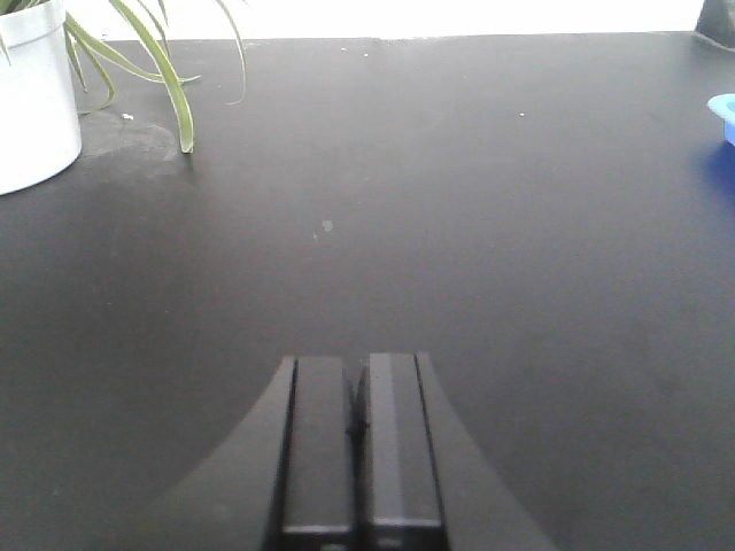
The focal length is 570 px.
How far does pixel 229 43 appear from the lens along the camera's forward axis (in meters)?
0.775

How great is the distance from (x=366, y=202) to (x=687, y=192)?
0.245m

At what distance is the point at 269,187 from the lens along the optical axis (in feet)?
1.486

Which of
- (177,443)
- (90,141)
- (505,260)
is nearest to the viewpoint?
(177,443)

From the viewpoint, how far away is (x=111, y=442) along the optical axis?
10.36 inches

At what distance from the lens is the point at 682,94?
597 millimetres

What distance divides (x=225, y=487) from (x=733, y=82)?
0.734 meters

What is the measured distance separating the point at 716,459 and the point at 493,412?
9.6 cm

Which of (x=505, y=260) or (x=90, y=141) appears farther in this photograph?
(x=90, y=141)

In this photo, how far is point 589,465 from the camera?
25.0cm

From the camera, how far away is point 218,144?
518mm

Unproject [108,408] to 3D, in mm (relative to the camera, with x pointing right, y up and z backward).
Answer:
(-121, -78, -279)

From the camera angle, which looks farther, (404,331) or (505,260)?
(505,260)

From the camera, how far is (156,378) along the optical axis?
29.5cm

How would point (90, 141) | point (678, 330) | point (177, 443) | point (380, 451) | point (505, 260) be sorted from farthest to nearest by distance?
point (90, 141)
point (505, 260)
point (678, 330)
point (177, 443)
point (380, 451)

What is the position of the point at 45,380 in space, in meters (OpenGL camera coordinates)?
(-0.160, -0.067, -0.294)

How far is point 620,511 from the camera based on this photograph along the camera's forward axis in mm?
233

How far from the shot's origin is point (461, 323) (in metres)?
0.324

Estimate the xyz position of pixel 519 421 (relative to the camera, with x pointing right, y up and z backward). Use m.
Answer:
(0.078, -0.081, -0.269)

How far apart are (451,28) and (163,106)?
0.414m

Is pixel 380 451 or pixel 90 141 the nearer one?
pixel 380 451

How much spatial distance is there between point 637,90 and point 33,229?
59.1 cm

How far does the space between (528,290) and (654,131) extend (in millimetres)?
280
